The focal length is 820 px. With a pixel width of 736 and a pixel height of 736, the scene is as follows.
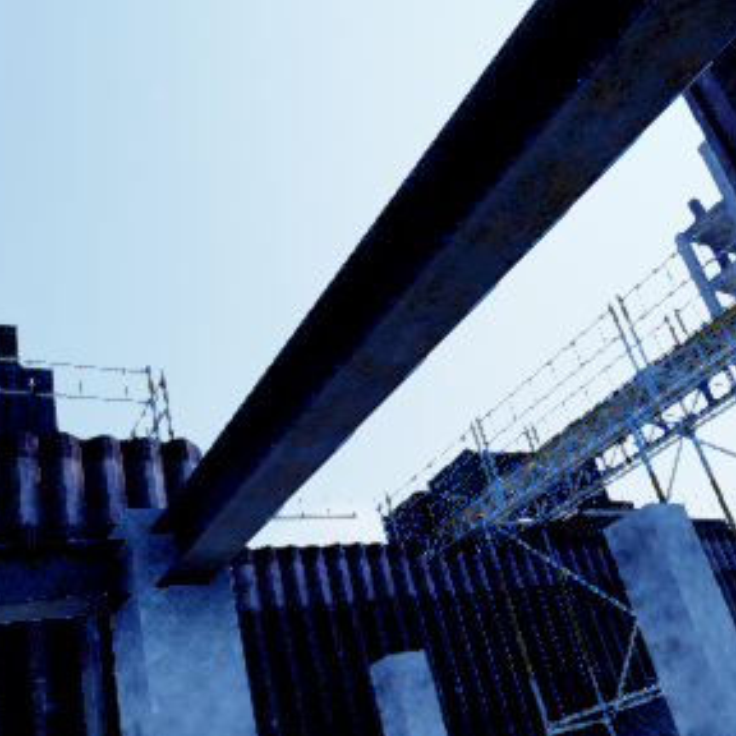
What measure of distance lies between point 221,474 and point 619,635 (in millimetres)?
16900

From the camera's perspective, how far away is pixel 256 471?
3.92 meters

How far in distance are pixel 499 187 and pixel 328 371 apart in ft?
4.52

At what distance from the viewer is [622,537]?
7.99m

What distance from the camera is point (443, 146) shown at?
290 cm

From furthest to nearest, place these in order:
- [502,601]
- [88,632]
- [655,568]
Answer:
[502,601], [88,632], [655,568]

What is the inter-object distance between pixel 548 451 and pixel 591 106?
12840mm

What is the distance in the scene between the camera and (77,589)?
198 inches

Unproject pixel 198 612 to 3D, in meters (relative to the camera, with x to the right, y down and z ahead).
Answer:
(-1.05, 1.54, 5.02)

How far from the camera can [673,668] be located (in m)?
7.31

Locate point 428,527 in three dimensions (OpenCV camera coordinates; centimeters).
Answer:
(215, 579, 2851)

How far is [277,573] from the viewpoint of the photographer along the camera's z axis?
50.1 ft

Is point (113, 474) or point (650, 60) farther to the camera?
point (113, 474)

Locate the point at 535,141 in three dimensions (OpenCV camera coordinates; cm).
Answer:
(50, -65, 245)

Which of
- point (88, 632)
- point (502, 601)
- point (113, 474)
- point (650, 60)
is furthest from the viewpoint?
point (502, 601)

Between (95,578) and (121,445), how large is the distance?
5.94 metres

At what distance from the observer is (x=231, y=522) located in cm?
438

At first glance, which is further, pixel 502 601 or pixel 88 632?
pixel 502 601

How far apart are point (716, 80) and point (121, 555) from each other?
454 cm

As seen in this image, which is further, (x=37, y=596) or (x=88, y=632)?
(x=88, y=632)

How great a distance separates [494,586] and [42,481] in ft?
35.7

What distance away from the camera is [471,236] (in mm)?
2762

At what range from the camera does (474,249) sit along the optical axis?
111 inches
